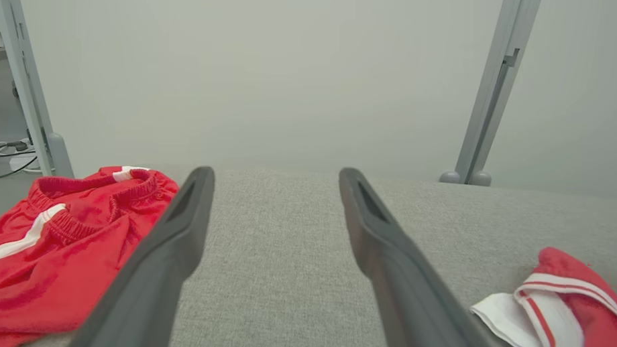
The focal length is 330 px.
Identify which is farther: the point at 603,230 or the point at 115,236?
the point at 603,230

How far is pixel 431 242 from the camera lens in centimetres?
30.9

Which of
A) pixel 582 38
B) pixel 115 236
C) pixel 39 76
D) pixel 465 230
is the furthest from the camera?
pixel 39 76

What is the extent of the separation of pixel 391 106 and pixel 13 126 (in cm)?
160.4

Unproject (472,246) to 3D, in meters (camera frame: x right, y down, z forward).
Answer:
(0.148, 0.066, 0.309)

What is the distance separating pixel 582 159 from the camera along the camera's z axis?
0.69 m

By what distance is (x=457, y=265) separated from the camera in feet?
0.93

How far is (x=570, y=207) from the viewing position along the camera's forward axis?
0.39m

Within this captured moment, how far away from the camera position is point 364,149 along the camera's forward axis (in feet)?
2.32

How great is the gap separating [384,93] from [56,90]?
730mm

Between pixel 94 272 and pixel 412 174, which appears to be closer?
pixel 94 272

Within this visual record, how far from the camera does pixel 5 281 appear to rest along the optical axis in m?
0.22

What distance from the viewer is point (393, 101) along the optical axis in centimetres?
65.3

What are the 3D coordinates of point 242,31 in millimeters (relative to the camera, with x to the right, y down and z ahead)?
(-126, -273, 612)

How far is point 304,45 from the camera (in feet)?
2.02

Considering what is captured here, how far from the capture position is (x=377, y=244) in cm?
7.7

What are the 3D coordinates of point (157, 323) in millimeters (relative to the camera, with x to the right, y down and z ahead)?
(-29, 29, 62)

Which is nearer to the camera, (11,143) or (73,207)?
(73,207)

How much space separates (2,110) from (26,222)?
1.77 m

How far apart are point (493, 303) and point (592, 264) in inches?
5.03

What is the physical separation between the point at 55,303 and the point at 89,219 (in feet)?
0.29

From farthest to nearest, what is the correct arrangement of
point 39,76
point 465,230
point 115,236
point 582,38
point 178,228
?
point 39,76 > point 582,38 > point 465,230 > point 115,236 > point 178,228

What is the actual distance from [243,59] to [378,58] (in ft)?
0.86
